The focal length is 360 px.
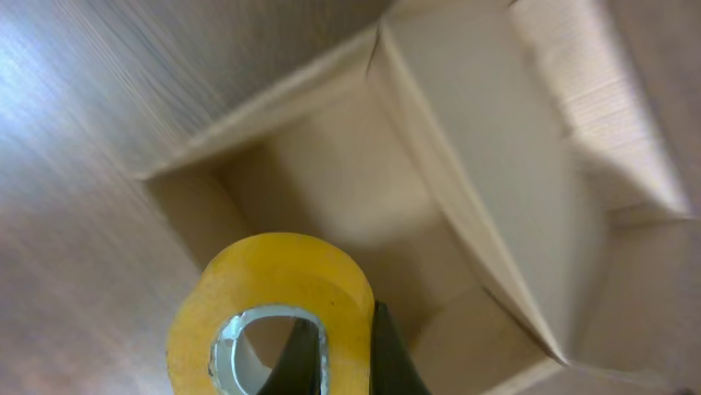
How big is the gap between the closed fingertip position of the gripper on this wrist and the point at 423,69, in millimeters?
126

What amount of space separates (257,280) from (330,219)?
188 mm

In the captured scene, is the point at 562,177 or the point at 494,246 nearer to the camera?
the point at 494,246

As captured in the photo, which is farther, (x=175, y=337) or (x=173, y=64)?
(x=173, y=64)

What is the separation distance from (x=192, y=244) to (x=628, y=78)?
27.1 cm

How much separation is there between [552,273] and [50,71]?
360mm

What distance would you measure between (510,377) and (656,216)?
0.16m

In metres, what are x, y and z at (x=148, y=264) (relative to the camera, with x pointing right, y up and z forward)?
(-0.157, -0.054, 0.279)

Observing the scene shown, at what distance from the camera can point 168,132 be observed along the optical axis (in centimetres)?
26.4

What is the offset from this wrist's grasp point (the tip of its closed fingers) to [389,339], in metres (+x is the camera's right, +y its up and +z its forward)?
(0.009, 0.005, -0.022)

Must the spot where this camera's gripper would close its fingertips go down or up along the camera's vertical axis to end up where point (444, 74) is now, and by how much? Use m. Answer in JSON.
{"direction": "up", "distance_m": 0.096}

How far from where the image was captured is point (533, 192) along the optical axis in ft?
0.66

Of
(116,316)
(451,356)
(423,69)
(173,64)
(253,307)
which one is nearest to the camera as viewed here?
(253,307)

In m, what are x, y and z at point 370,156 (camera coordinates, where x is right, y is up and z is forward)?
(0.017, 0.030, 0.265)

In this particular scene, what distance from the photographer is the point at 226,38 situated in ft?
0.83

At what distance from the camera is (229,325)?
85mm

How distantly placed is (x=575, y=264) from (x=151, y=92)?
0.31m

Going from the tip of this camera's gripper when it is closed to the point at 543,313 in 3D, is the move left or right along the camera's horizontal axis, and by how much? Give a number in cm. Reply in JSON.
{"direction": "right", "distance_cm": 10.2}

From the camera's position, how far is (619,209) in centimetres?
25.6

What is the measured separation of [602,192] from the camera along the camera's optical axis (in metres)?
0.26

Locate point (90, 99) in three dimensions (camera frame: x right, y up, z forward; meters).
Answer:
(-0.190, 0.071, 0.260)

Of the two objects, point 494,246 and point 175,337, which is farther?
point 494,246

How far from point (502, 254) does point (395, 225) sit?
0.10 metres

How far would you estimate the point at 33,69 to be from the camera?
257 mm

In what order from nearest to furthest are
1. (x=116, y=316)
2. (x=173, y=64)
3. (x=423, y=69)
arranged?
(x=423, y=69) → (x=173, y=64) → (x=116, y=316)

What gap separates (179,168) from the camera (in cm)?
19.3

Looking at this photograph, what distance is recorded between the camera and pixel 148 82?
25.9 centimetres
